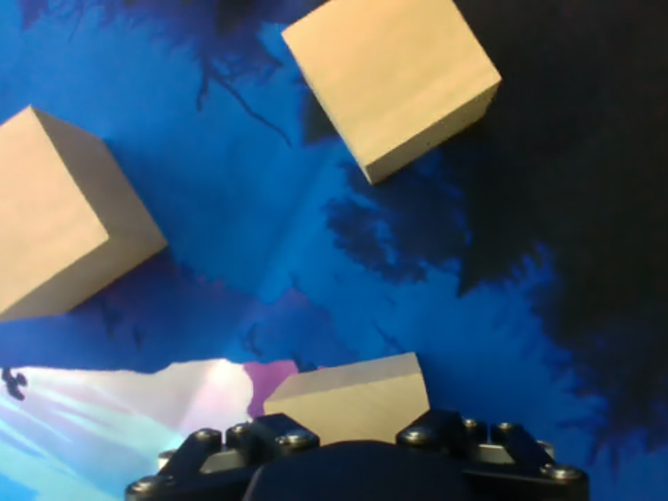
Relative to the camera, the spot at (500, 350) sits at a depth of 28 cm.
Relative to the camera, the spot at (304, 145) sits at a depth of 29 cm.
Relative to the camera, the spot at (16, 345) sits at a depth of 30 cm.
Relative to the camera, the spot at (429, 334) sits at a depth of 28 cm.
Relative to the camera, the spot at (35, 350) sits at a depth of 30 cm.
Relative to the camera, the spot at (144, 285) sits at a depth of 30 cm.
